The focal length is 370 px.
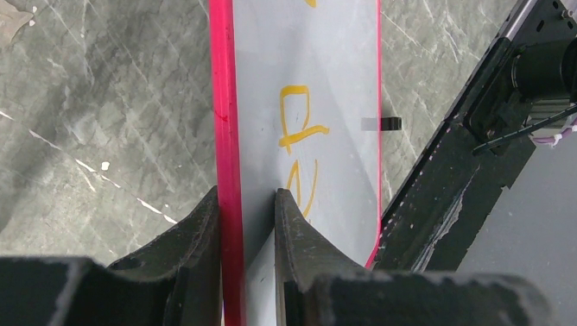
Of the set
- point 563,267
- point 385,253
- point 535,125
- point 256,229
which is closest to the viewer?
point 256,229

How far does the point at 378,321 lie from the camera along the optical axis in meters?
0.03

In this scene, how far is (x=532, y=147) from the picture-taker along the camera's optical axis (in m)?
0.47

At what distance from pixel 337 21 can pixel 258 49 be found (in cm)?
10.2

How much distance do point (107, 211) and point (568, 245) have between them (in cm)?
57.7

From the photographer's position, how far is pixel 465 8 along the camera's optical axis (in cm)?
41.9

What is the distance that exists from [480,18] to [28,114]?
18.26 inches

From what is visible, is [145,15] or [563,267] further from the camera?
[563,267]

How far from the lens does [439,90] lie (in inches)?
16.41

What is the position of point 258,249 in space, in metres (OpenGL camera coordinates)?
(-0.011, -0.031, -0.132)

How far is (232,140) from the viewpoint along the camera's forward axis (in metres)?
0.12

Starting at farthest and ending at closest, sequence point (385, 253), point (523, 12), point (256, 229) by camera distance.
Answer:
1. point (523, 12)
2. point (385, 253)
3. point (256, 229)

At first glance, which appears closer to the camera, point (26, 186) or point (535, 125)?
point (26, 186)

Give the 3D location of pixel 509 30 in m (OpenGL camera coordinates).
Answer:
(0.256, 0.154, -0.440)

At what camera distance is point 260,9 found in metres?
0.13

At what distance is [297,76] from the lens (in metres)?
0.16

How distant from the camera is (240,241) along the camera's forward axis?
0.12 meters

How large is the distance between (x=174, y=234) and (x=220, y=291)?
42mm

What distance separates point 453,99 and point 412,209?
0.13m

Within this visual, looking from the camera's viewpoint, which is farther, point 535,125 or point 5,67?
point 535,125

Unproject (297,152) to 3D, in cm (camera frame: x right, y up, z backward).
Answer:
(0.4, 0.5, -16.6)

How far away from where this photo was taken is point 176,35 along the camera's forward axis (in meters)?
0.31

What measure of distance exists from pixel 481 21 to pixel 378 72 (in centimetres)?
18.8
